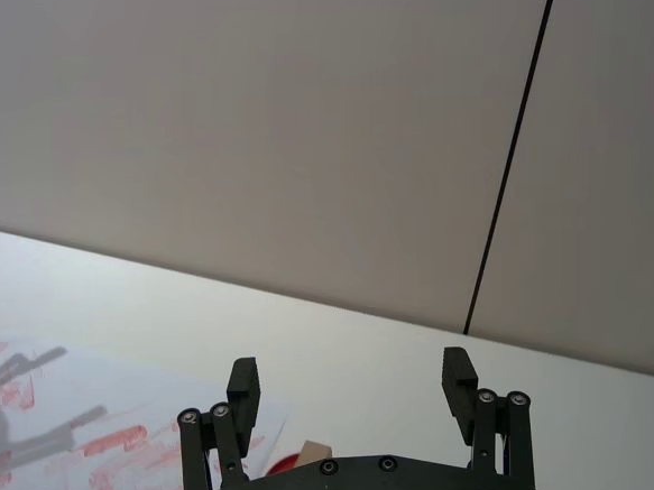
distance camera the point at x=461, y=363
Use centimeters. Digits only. 16.4
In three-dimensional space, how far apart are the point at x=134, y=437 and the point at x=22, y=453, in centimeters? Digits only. 7.8
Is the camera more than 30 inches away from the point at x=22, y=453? no
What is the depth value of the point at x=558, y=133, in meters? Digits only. 0.329
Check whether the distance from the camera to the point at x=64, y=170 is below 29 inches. yes
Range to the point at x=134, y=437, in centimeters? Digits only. 33.9
